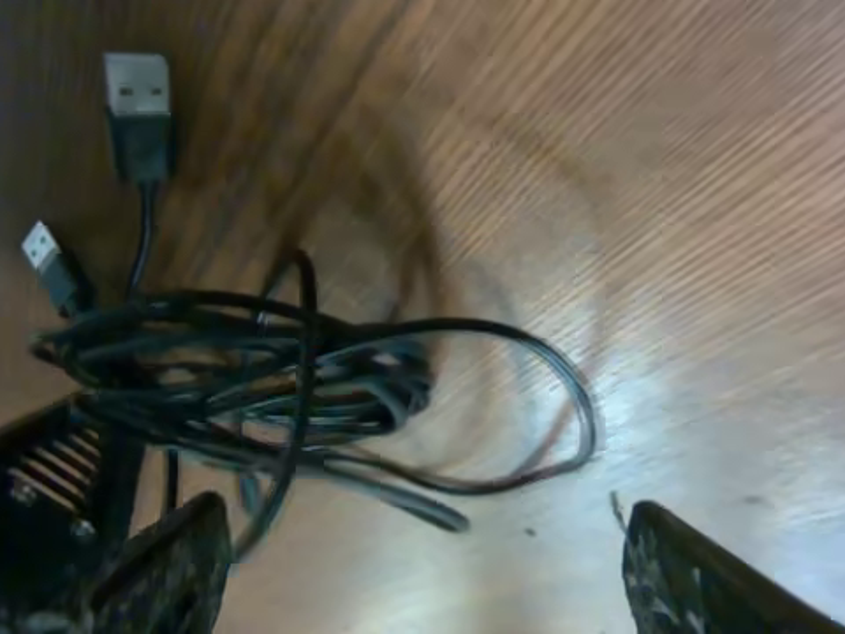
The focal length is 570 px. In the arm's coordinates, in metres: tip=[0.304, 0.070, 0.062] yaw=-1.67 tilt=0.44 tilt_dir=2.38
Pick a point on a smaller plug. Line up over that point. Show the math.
Smaller plug: pixel (46, 247)
Going straight down, the gripper lands at: (512, 264)
Gap right in the image ≈ -0.154 m
Gap up in the image ≈ -0.023 m, after correcting for the viewing angle (in raw pixels, the point is above the landing spot)
Image right, in the arm's axes = (cos(yaw), sin(yaw)) = (cos(-1.67), sin(-1.67)) = (-0.099, -0.995)
Image up, in the arm's axes = (-sin(yaw), cos(yaw)) = (0.995, -0.099)
Move = gap right · image right + gap up · image up = -0.154 · (-0.099, -0.995) + (-0.023) · (0.995, -0.099) = (-0.008, 0.156) m
New position = tip + move = (0.304, 0.070) + (-0.008, 0.156) = (0.296, 0.226) m
Distance to move = √((-0.008)² + 0.156²) = 0.156 m
Lined up already (within 0.02 m)? 0.156 ≥ 0.02, so no
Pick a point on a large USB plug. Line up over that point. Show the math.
Large USB plug: pixel (138, 87)
Going straight down, the gripper lands at: (512, 264)
Gap right in the image ≈ -0.093 m
Gap up in the image ≈ 0.037 m
Image right, in the arm's axes = (cos(yaw), sin(yaw)) = (cos(-1.67), sin(-1.67)) = (-0.099, -0.995)
Image up, in the arm's axes = (-sin(yaw), cos(yaw)) = (0.995, -0.099)
Move = gap right · image right + gap up · image up = -0.093 · (-0.099, -0.995) + 0.037 · (0.995, -0.099) = (0.046, 0.089) m
New position = tip + move = (0.304, 0.070) + (0.046, 0.089) = (0.350, 0.159) m
Distance to move = √(0.046² + 0.089²) = 0.100 m
Lined up already (within 0.02 m)? 0.100 ≥ 0.02, so no
